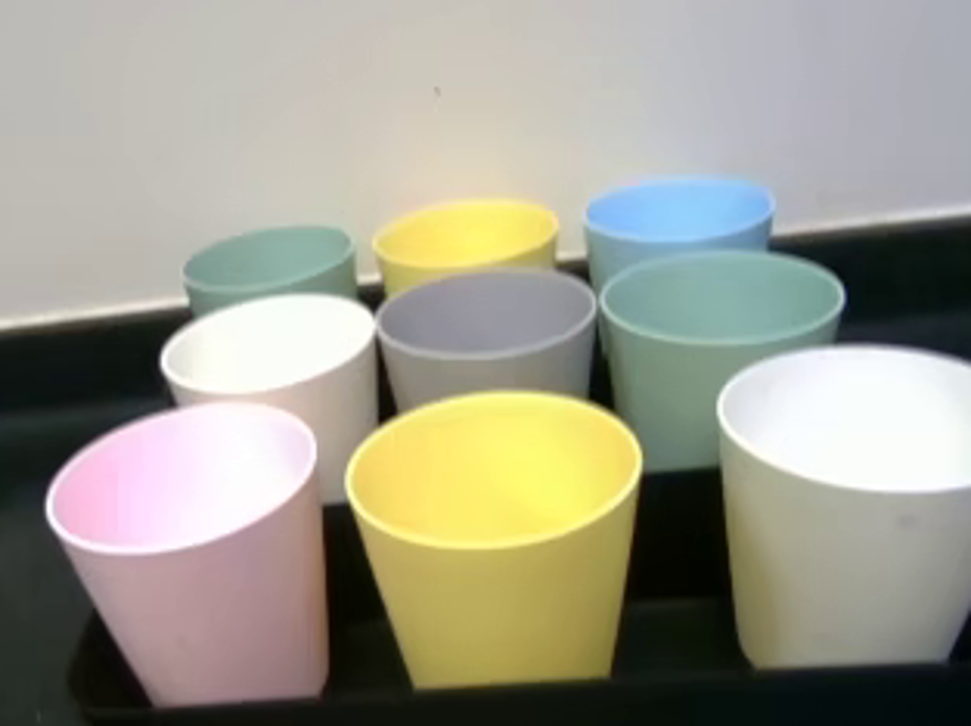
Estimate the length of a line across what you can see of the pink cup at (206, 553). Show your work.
True span ≈ 6.6 cm
Edge pixels: (73, 563), (320, 546)
Span in pixels = sqrt((320 - 73)^2 + (563 - 546)^2) = 248 px
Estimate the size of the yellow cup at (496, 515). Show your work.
True span ≈ 8.0 cm
Edge pixels: (489, 392), (507, 680)
Span in pixels = sqrt((507 - 489)^2 + (680 - 392)^2) = 289 px
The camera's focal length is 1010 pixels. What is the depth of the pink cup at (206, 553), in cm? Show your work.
Distance = focal length * true span / span in pixels = 1010 * 6.6 / 248 = 26.9 cm
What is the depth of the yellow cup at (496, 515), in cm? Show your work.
Distance = focal length * true span / span in pixels = 1010 * 8.0 / 289 = 28.0 cm
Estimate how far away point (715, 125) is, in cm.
43.6
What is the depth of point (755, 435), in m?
0.277
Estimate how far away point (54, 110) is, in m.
0.445
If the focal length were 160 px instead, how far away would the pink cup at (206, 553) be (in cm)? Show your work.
Distance = focal length * true span / span in pixels = 160 * 6.6 / 248 = 4.3 cm
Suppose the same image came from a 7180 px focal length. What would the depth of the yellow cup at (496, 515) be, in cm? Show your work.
Distance = focal length * true span / span in pixels = 7180 * 8.0 / 289 = 198.8 cm
